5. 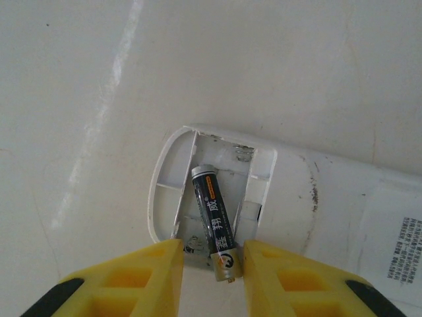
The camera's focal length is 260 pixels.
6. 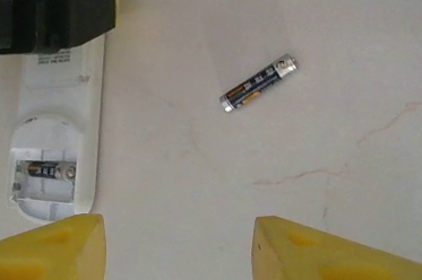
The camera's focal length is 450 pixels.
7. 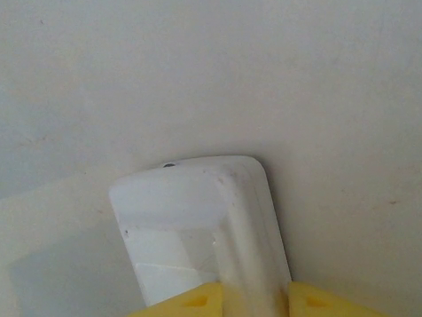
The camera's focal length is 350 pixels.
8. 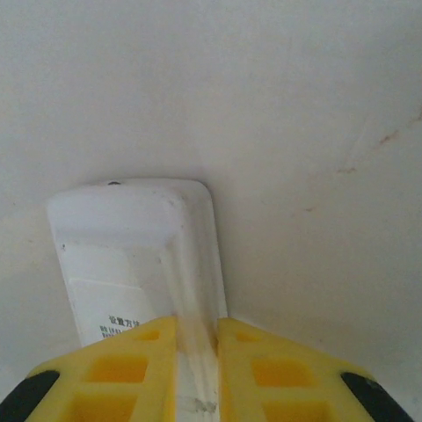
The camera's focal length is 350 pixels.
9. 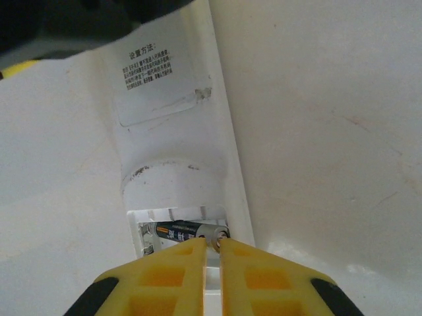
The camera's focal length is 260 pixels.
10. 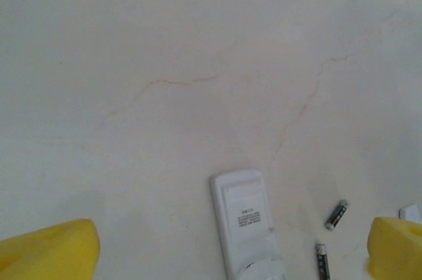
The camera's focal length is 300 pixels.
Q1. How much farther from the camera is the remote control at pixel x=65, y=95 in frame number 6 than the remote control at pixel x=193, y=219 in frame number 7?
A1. 177 mm

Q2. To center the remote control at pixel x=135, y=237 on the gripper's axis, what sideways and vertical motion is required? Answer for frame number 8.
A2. 16 mm to the left, 28 mm up

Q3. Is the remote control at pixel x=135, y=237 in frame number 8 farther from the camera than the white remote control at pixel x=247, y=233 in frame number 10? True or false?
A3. False

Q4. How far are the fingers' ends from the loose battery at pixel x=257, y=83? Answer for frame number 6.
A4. 141 mm

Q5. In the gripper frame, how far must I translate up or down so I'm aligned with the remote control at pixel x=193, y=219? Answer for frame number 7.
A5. 25 mm up

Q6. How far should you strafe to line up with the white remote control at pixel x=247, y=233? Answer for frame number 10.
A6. 15 mm to the right

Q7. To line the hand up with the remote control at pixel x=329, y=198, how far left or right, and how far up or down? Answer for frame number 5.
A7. 42 mm to the right, 18 mm up

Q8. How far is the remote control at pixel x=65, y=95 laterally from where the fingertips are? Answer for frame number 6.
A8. 66 mm to the left

